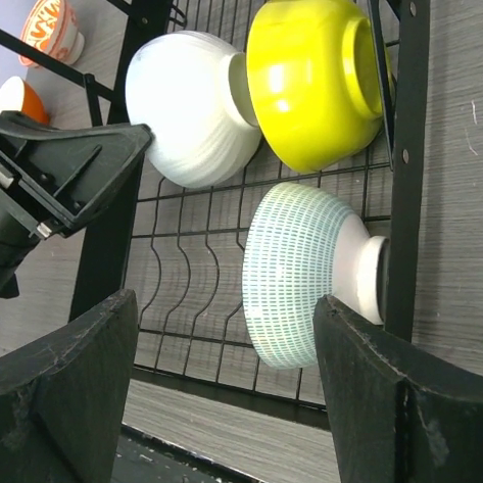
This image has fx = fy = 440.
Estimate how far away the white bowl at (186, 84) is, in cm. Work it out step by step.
Real size ≈ 10.7 cm
Edge pixels: (175, 33), (207, 185)
Apparent size = √((207 - 175)² + (185 - 33)²) = 155 px
Depth = focal length · real size / apparent size = 440 · 10.7 / 155 = 30.4 cm
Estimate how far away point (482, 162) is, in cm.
27.4
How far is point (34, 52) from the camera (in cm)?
34.8
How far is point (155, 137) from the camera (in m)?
0.305
